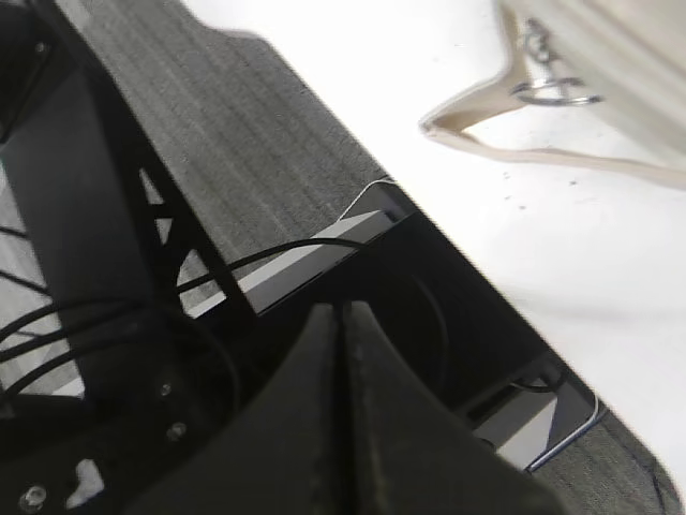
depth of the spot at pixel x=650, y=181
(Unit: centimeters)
The z-distance from the camera to the spot at pixel x=650, y=181 is 22.1 cm.

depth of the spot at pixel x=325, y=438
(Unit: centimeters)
The z-distance from the camera to the spot at pixel x=325, y=438 is 7.0 cm.

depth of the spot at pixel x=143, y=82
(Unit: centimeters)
The z-distance from the camera to the spot at pixel x=143, y=82 is 145.1 cm.

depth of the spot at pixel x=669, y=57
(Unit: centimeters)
The z-distance from the camera to the spot at pixel x=669, y=57 is 10.0 cm.

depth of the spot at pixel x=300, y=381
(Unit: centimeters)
The z-distance from the camera to the spot at pixel x=300, y=381 is 8.5 cm.

